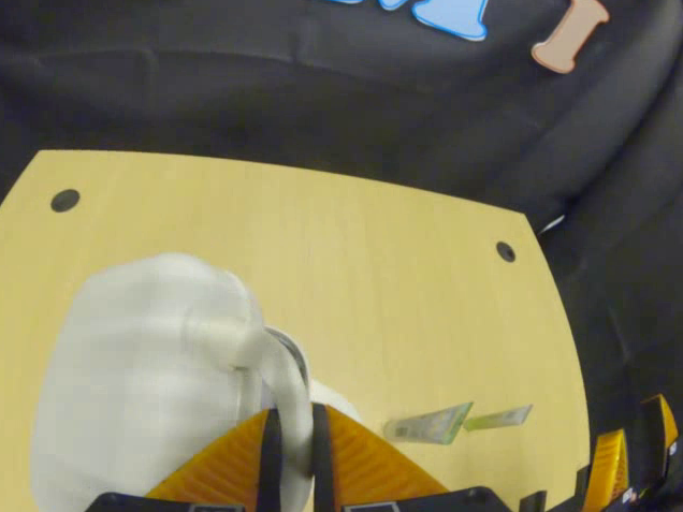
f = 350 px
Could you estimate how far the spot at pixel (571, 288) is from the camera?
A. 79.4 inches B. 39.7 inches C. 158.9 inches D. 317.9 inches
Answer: B
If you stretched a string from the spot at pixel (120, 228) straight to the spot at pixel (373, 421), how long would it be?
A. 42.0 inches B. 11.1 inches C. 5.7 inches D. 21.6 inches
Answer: D
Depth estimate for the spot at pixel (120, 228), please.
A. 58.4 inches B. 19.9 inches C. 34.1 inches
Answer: B
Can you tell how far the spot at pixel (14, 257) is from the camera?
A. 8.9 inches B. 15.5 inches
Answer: B
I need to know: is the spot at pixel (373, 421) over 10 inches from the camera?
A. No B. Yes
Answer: B
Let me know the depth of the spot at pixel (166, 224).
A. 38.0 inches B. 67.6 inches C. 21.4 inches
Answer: C
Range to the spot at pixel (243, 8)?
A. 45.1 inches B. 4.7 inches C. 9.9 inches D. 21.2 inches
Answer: D
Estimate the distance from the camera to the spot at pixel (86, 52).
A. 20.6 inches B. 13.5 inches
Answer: A
